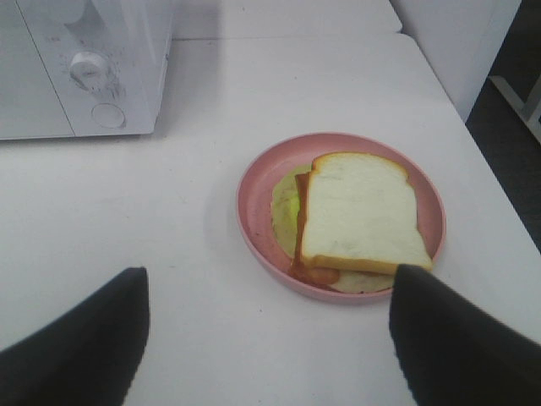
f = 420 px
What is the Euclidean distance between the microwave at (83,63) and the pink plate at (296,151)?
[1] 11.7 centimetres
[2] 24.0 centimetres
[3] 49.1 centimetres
[2] 24.0 centimetres
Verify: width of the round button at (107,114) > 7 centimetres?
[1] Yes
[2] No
[2] No
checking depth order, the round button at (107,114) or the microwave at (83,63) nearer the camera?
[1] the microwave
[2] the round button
[1] the microwave
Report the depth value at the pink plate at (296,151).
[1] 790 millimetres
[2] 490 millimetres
[2] 490 millimetres
